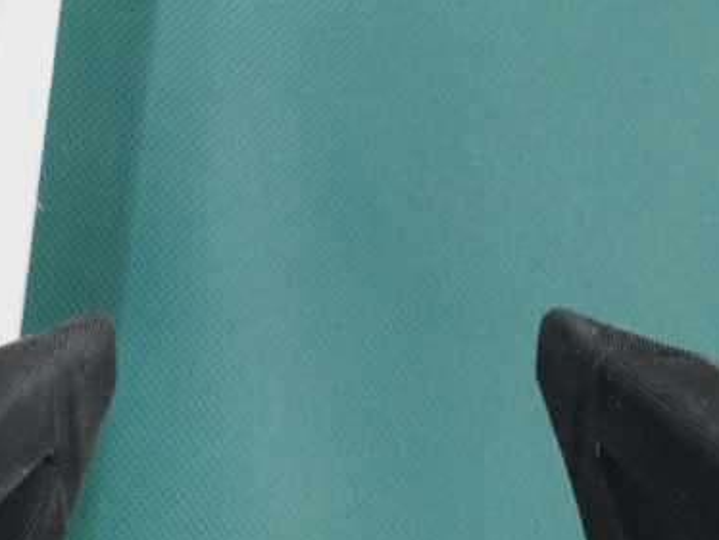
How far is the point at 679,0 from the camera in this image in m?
0.258

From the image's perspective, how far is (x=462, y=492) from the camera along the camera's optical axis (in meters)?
0.242

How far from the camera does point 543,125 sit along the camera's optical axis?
0.826 ft

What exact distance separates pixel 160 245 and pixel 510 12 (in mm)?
86

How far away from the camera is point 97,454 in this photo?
0.768ft

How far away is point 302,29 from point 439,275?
5.7cm

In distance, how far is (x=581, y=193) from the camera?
0.251 m

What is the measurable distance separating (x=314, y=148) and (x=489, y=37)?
0.140ft

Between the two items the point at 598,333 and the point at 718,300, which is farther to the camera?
the point at 718,300

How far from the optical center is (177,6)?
24.5 centimetres

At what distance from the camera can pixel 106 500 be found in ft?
0.766

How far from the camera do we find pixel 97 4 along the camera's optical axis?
243mm

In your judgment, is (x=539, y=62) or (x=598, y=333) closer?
(x=598, y=333)

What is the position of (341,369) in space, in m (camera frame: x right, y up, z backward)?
(-0.004, -0.020, -0.242)

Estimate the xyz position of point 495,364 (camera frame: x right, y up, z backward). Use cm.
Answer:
(2.7, -1.9, -24.5)

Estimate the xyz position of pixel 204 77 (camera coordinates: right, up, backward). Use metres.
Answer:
(-0.031, 0.039, -0.245)

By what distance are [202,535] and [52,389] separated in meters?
0.103

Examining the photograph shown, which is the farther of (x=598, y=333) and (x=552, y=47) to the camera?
(x=552, y=47)

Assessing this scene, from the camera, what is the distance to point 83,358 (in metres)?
0.152

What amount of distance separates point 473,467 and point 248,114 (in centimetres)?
8.3

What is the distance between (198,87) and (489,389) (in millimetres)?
83
